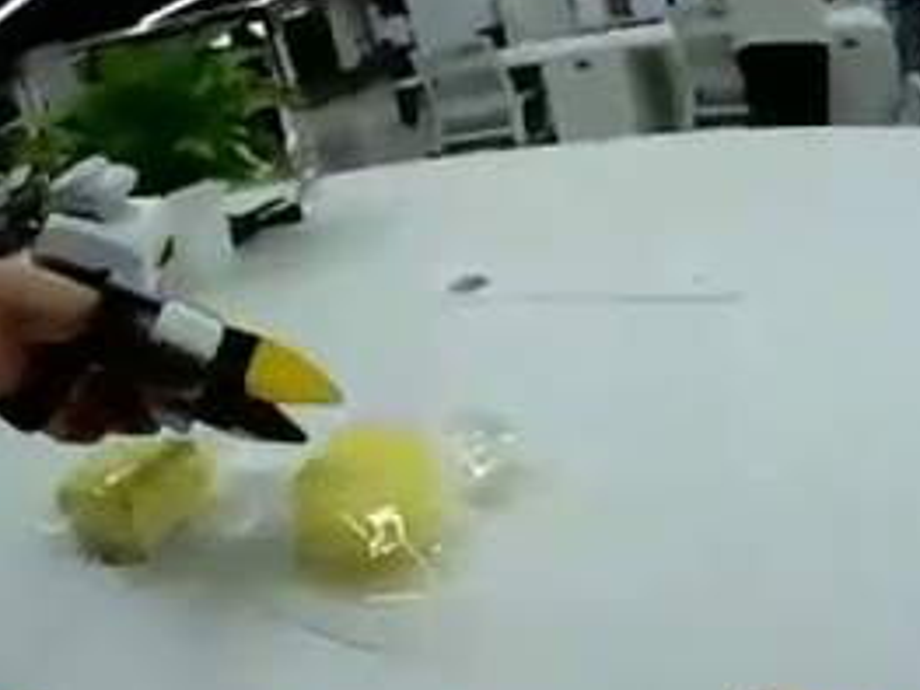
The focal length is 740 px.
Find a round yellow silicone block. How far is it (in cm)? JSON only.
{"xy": [372, 506], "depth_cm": 34.8}
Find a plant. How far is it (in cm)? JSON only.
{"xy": [169, 106], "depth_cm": 82.1}
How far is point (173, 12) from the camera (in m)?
4.812
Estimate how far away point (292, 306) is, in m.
0.756
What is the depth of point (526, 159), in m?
1.097
